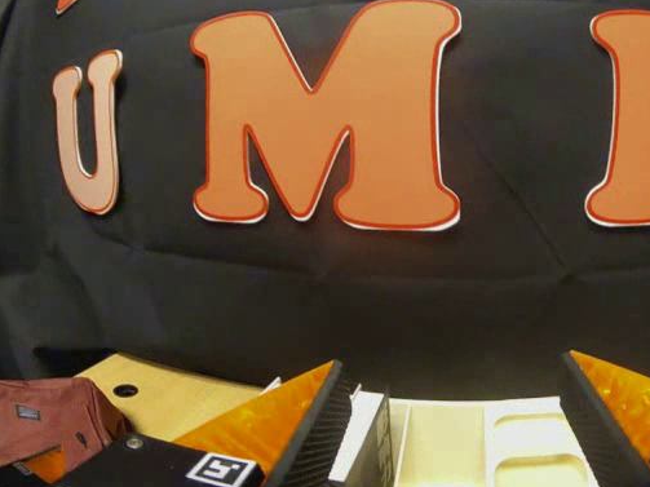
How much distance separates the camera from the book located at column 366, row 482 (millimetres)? 312 mm.
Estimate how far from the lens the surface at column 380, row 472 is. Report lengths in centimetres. 36.6 cm.
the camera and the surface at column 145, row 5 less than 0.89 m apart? Yes.
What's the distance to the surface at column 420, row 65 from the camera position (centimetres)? 41.9 cm.
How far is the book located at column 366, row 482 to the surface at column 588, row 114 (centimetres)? 49.8 cm.
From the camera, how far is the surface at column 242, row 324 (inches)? 25.7 in.
